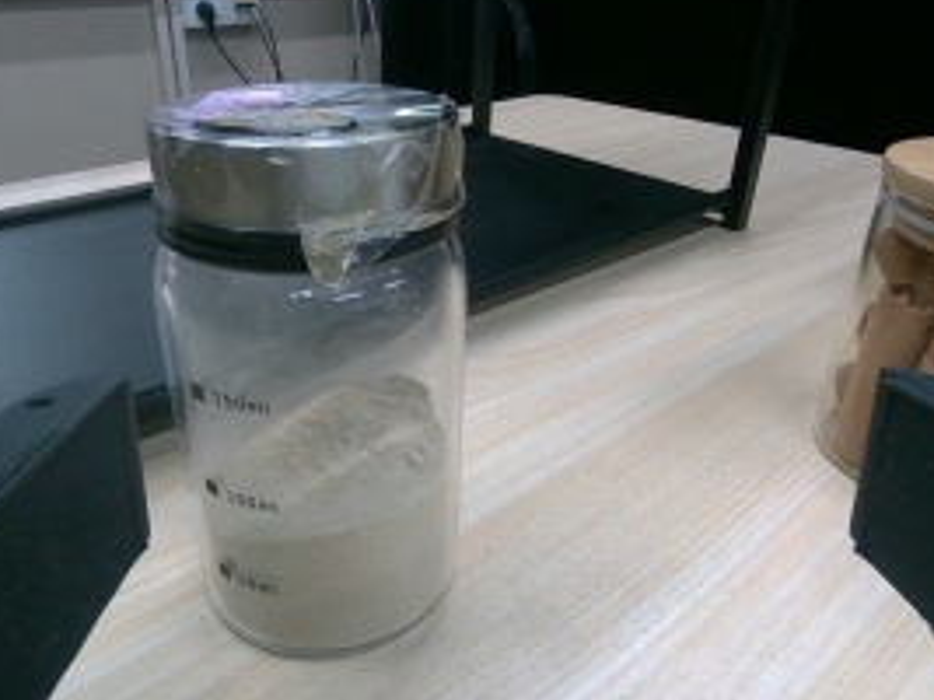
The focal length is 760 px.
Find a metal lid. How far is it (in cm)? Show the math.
Pixel: (320, 162)
Endpoints: (155, 183), (460, 183)
Size in pixels = 460 − 155 = 305 px
Real size ≈ 5.1 cm
Distance = focal length × real size ÷ size in pixels = 760 × 5.1 ÷ 305 = 12.7 cm
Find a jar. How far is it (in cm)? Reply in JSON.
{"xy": [309, 281], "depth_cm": 12.4}
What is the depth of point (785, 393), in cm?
25.9
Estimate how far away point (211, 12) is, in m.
1.566
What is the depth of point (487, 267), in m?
0.325
